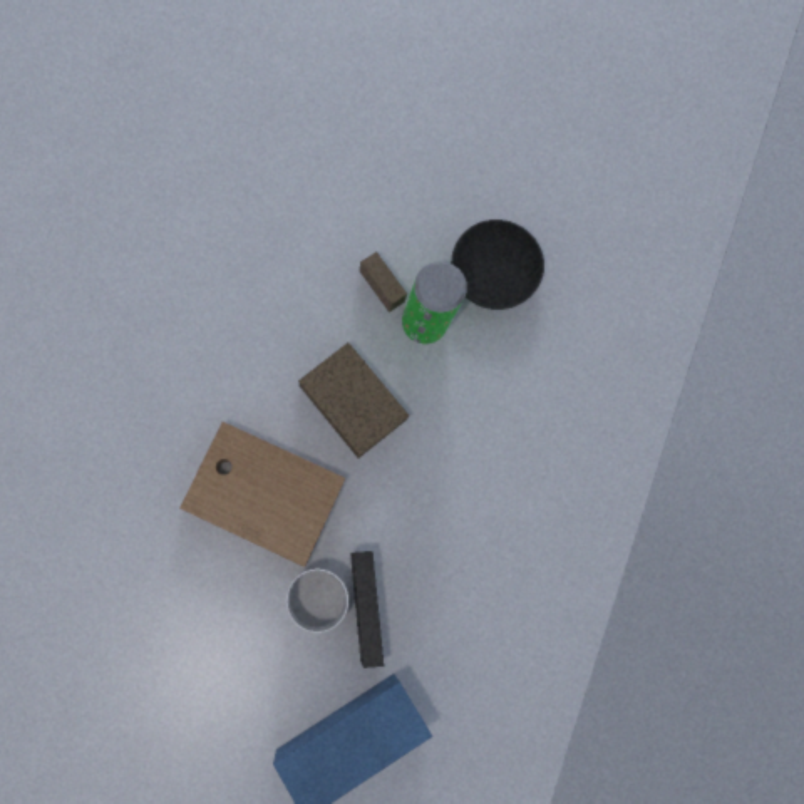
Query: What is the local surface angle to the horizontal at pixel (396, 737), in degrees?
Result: 0
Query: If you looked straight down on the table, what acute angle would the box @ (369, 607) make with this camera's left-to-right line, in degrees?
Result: 84
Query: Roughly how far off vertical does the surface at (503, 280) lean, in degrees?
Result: 90
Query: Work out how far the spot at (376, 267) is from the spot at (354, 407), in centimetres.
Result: 16.3
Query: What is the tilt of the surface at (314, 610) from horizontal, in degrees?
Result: 0
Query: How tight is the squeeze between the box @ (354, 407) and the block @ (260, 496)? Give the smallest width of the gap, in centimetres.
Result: 2.9
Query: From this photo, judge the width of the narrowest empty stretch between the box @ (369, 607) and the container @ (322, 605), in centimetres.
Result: 0.9
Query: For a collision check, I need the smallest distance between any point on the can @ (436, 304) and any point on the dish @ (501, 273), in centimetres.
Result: 2.3
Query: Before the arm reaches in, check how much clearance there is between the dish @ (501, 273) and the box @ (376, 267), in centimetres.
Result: 5.7
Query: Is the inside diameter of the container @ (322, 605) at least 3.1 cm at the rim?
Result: yes
